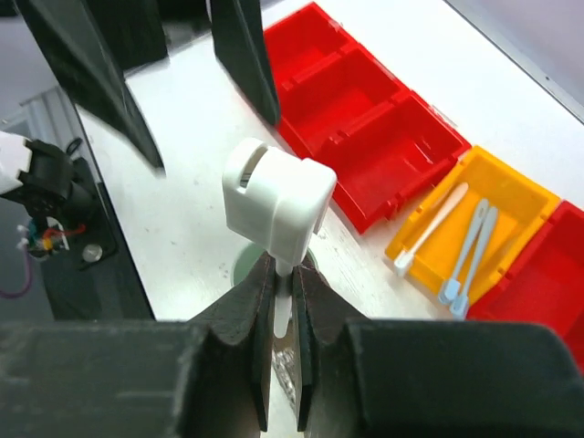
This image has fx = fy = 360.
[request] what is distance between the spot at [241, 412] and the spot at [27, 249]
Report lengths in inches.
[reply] I get 25.9 in.
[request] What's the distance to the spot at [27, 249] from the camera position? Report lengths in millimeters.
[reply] 571 mm, roughly.
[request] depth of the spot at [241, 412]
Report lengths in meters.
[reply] The depth is 0.061 m.
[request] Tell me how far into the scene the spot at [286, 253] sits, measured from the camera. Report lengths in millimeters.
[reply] The depth is 92 mm.
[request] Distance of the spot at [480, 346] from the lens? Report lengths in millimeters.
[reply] I'd say 32 mm.
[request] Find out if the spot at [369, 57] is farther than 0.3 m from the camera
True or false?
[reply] True
